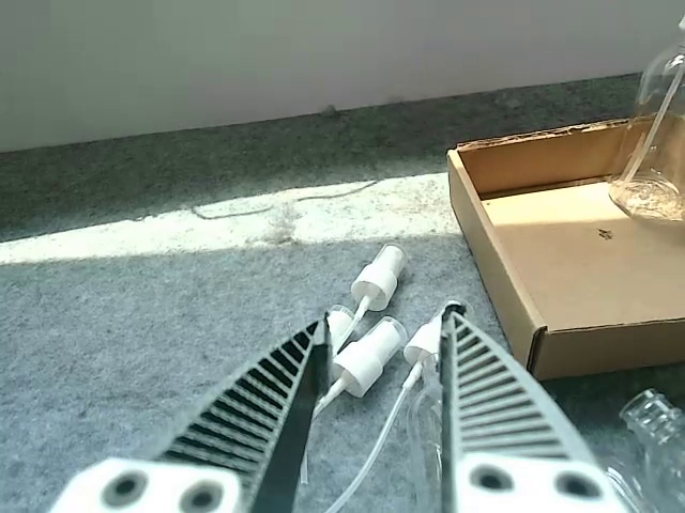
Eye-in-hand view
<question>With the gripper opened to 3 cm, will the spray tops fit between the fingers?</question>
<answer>Yes</answer>
